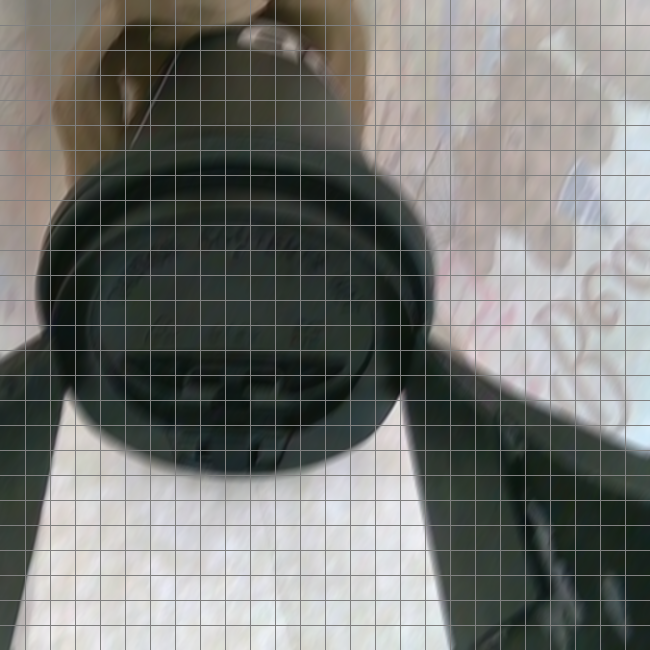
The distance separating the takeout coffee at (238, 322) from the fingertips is 0.025 m.
